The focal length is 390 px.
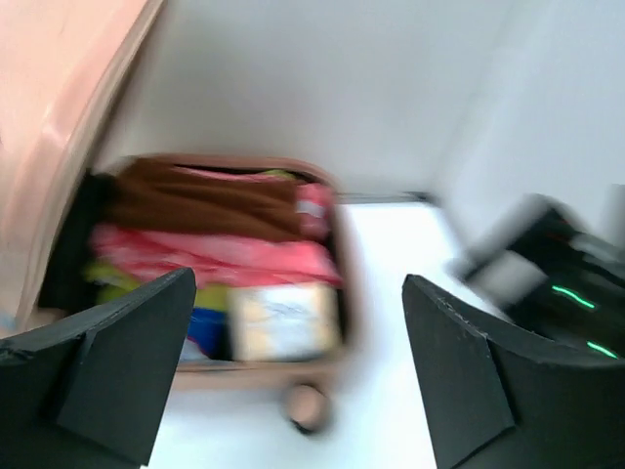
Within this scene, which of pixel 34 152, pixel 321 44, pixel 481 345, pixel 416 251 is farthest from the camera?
pixel 416 251

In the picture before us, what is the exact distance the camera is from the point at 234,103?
26.21 inches

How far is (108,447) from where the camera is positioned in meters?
0.090

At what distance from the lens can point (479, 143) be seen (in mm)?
757

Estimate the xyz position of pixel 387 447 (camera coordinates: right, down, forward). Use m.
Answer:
(0.101, 0.283, 0.514)

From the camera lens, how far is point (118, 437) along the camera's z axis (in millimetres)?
95

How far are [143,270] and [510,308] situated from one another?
47.0 centimetres

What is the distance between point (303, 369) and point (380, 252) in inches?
13.14

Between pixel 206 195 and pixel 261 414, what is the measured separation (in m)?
0.347

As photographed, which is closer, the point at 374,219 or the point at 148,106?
the point at 148,106

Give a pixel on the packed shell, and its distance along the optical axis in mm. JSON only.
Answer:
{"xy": [347, 283], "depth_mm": 602}

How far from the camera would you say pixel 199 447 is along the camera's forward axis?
19.04 inches

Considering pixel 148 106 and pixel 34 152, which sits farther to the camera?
pixel 148 106

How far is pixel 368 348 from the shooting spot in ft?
2.004

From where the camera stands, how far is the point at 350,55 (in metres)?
0.632

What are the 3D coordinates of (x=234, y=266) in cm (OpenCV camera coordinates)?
(-12.0, 4.4, 59.6)

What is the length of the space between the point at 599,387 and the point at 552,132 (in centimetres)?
65.5

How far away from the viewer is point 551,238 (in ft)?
0.997
